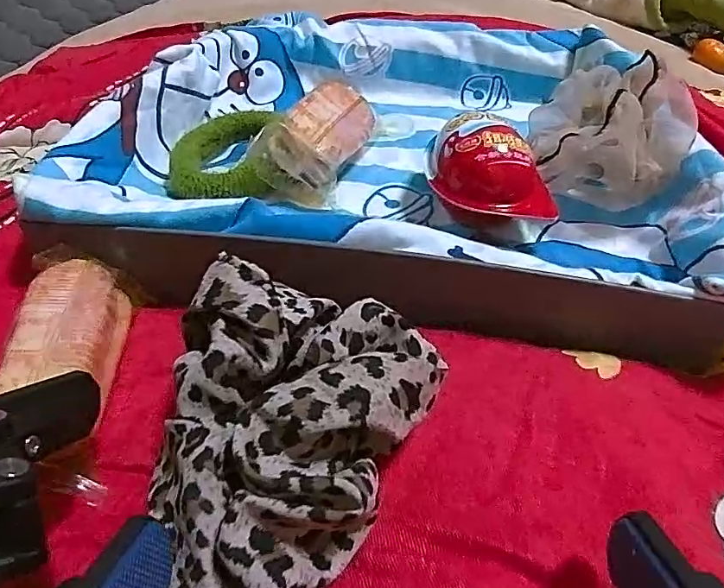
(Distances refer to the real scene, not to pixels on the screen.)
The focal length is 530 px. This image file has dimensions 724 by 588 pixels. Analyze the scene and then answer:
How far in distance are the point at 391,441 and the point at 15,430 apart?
89mm

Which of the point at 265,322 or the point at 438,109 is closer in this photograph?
the point at 265,322

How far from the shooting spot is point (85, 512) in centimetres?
12.8

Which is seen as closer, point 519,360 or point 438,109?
point 519,360

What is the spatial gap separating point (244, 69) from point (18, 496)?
33.8 centimetres

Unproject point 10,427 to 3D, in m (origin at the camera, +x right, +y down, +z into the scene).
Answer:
(-0.077, 0.026, 0.094)

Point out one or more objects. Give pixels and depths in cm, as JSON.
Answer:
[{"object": "bunched-up leopard-spot cloth", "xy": [287, 445], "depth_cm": 11.3}, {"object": "pale frilly puff", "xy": [612, 135], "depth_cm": 21.6}]

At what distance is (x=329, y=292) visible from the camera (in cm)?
18.9

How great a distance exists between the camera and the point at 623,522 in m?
0.093

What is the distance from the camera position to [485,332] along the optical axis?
0.609 feet

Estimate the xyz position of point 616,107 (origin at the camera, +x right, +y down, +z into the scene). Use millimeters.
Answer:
(115, -90, 216)

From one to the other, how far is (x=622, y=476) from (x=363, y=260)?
10.9 centimetres

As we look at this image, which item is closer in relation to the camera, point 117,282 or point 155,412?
point 155,412

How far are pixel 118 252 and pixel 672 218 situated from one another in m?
0.241

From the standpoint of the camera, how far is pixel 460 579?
0.111 metres

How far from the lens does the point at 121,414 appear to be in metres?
0.159

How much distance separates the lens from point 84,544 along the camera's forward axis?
4.70 inches

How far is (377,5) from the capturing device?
2.104 ft
